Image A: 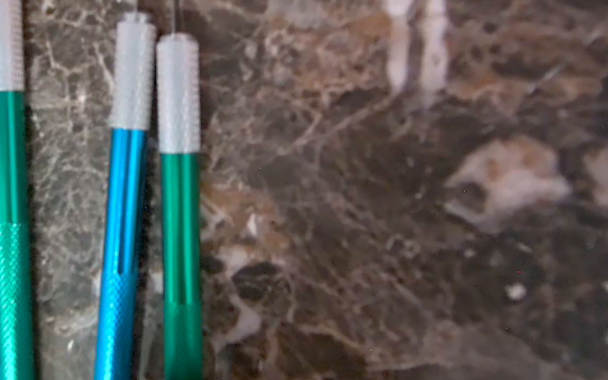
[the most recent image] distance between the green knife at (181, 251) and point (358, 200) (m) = 0.034
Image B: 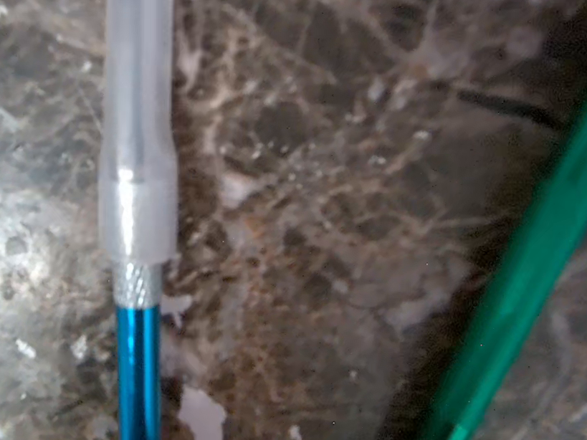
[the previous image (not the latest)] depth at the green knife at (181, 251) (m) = 0.093
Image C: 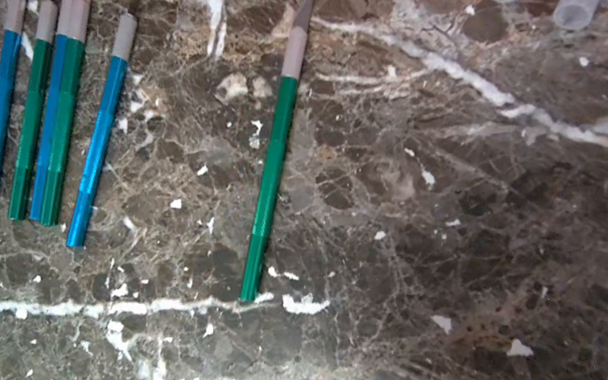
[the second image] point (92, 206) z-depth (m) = 0.078
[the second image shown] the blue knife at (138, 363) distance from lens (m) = 0.078
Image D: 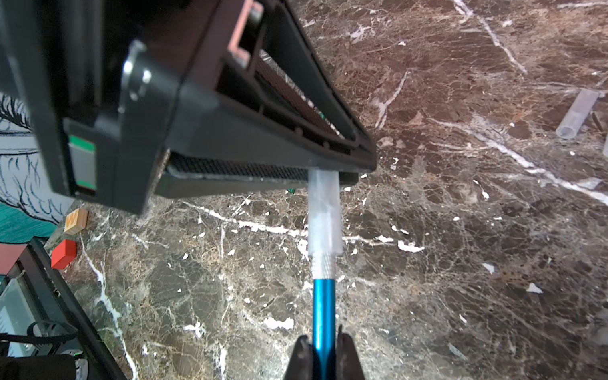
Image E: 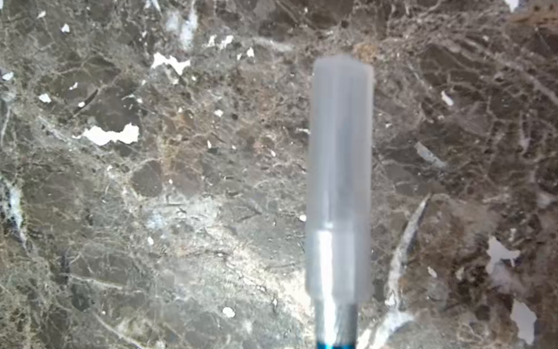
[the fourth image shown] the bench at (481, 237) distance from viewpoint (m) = 0.202
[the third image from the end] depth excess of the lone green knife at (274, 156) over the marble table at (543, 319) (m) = 0.040
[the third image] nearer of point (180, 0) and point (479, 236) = point (479, 236)
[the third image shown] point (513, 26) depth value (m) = 0.171
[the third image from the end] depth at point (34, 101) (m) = 0.234
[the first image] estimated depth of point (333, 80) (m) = 0.091
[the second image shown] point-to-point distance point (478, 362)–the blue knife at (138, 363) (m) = 0.056
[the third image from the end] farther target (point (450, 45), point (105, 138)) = point (105, 138)
